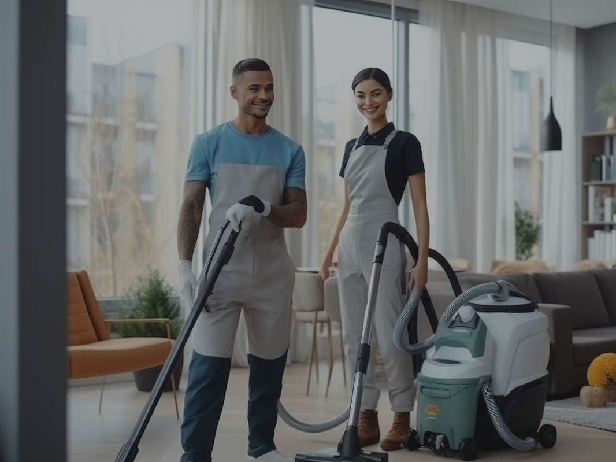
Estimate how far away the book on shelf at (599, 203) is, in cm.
809.4
